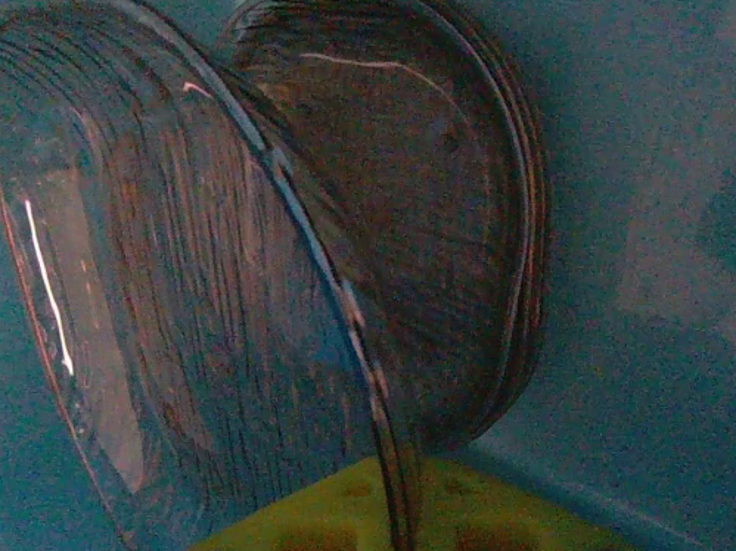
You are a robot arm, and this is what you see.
what's the real distance the surface at [670, 429] to the surface at [598, 173]
Give it in meters. Format: JSON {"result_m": 0.075}
Quick one: the surface at [375, 482] nearer the lens than the surface at [151, 447]? Format: JSON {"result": true}
Give me the range from the camera to the surface at [598, 173]. Give it in meters. Format: JSON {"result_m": 0.153}
Estimate how far from the lens the surface at [726, 2] is. Give it in meters. Format: JSON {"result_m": 0.124}
camera to the surface at [87, 37] longer than camera to the surface at [670, 429]? Format: JSON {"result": false}
Find the distance between the surface at [457, 100] and the camera. Give it in meters. Format: JSON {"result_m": 0.152}
